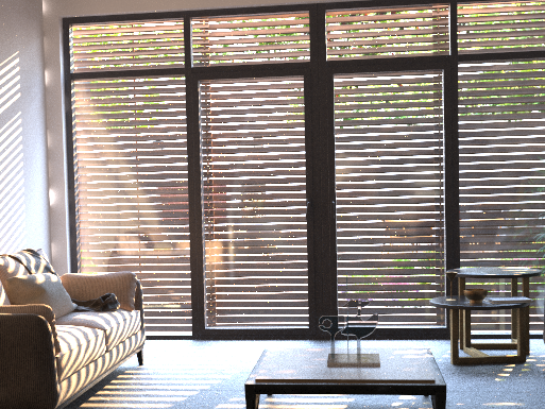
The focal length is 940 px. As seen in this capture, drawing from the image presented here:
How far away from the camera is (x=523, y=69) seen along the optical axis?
26.7 feet

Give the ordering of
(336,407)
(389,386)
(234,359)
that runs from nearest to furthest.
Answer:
1. (389,386)
2. (336,407)
3. (234,359)

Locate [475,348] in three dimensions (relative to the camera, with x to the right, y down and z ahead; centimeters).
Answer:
(157, 112, 736)

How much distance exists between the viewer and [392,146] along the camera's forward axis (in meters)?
8.26

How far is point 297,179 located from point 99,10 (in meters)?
2.29

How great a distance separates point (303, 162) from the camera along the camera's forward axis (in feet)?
27.3

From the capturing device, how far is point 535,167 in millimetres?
8157

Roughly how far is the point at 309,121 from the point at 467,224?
1624 mm

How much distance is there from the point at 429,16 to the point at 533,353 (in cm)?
295

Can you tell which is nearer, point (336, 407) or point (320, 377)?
point (320, 377)

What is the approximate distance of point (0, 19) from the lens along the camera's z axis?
7.31m

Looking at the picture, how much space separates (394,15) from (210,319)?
3098 mm

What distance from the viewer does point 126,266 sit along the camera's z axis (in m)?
8.48

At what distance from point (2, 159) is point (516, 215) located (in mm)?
4303

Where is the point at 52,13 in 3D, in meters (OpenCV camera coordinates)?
(-1.95, -1.70, 8.33)

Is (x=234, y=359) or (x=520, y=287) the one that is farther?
(x=520, y=287)

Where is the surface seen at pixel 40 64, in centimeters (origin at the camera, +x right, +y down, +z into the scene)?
(-204, -123, 823)

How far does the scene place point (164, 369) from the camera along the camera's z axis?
22.8ft

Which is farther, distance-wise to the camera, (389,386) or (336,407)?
(336,407)

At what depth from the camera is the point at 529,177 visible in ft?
26.8

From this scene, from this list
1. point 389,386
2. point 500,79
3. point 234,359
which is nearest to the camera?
point 389,386

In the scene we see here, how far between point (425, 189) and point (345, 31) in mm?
1531

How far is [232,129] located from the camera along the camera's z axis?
837cm
